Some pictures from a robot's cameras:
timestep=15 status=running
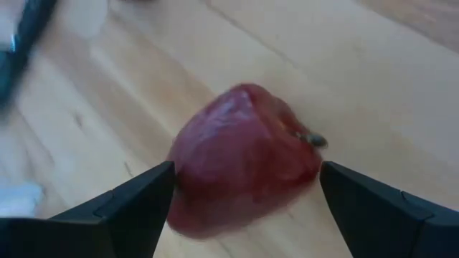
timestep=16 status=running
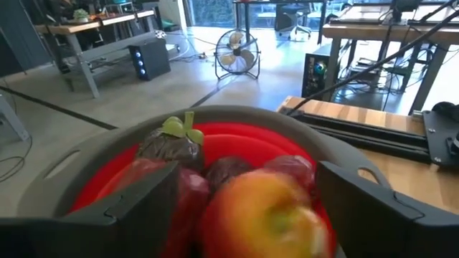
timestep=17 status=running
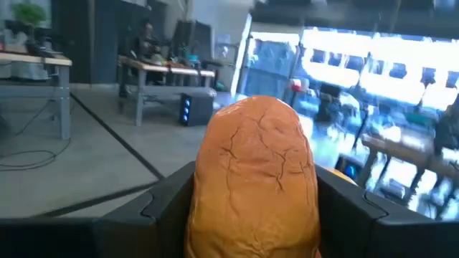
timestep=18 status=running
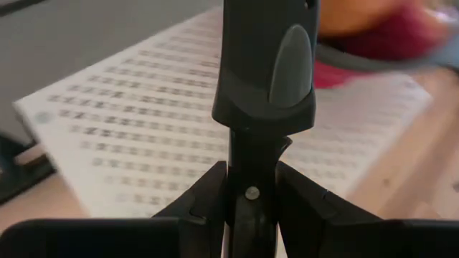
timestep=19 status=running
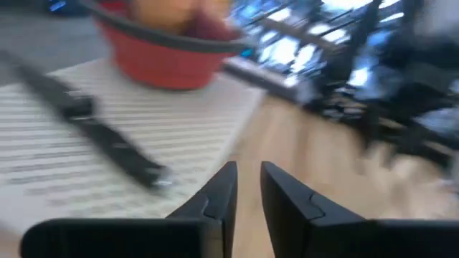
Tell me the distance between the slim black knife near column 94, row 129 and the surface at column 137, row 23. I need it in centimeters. 10.5
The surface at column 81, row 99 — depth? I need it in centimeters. 20.0
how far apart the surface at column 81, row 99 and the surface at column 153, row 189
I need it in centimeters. 10.4
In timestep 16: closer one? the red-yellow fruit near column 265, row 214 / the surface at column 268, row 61 red-yellow fruit near column 265, row 214
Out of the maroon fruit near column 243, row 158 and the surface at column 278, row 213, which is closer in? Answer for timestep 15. maroon fruit near column 243, row 158
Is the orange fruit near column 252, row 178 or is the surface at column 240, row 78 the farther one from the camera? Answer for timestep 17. surface at column 240, row 78
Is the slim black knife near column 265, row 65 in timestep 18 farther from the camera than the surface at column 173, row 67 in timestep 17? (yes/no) No.
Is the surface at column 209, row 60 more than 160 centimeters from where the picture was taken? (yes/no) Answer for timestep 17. Yes.
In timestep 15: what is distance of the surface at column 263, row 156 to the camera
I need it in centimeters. 9.7
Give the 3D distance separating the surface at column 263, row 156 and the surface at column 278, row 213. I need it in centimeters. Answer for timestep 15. 5.7
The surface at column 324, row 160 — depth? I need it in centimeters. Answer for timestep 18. 19.8
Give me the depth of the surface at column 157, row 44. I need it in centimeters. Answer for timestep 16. 316.3
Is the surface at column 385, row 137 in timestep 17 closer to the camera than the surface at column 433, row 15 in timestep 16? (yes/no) No.
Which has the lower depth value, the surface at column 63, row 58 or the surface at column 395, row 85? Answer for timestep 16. surface at column 395, row 85
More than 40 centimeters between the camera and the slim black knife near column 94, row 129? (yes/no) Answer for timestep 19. No.
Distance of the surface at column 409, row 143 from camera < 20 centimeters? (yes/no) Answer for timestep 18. No.
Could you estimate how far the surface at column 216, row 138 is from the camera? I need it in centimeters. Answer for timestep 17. 8.4
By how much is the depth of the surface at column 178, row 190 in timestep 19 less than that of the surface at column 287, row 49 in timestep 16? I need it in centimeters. 373.0
